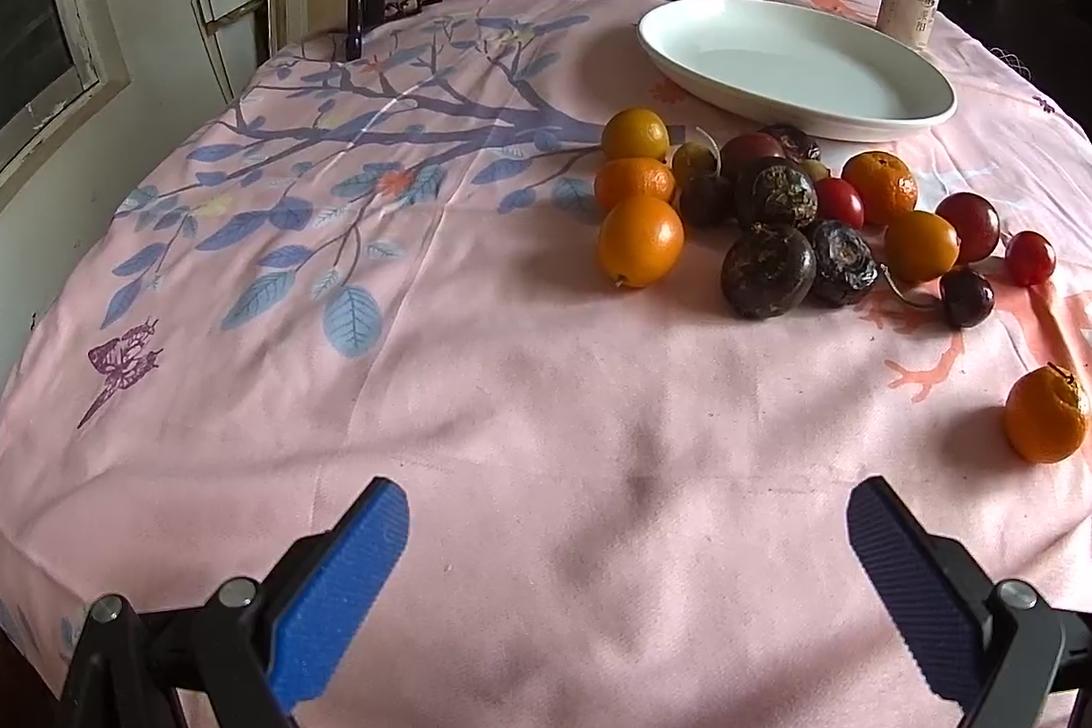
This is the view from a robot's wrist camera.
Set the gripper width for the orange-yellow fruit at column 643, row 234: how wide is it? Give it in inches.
approximately 1.4 inches
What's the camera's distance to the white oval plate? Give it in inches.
approximately 15.8 inches
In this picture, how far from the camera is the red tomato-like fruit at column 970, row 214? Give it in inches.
approximately 9.4 inches
